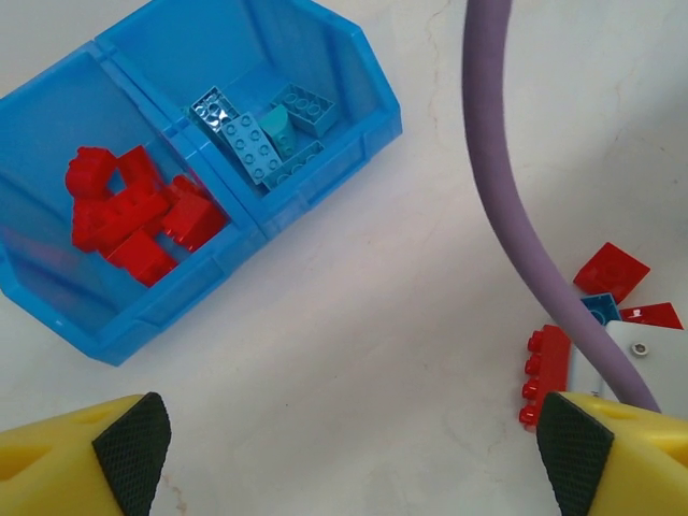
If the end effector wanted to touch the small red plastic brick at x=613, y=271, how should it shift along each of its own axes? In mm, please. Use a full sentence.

Using the gripper's own axes, the move from the fingertips to the small red plastic brick at x=613, y=271 is 179 mm right, 59 mm down and 184 mm forward.

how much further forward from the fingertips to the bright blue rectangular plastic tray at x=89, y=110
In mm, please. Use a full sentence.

The approach depth from the fingertips to the bright blue rectangular plastic tray at x=89, y=110 is about 354 mm.

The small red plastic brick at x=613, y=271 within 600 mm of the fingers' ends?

Yes.

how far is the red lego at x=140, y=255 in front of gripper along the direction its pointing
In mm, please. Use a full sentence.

The along-axis distance from the fingertips to the red lego at x=140, y=255 works out to 251 mm.

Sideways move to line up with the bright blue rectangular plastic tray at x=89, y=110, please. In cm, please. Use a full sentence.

Measured left/right from the fingertips, the bright blue rectangular plastic tray at x=89, y=110 sits 25.0 cm left.

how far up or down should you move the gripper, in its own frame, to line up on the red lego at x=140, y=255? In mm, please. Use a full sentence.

The TCP, moving up or down in the gripper's frame to center on the red lego at x=140, y=255, needs to go 80 mm down.

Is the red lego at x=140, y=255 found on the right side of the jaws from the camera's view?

No.

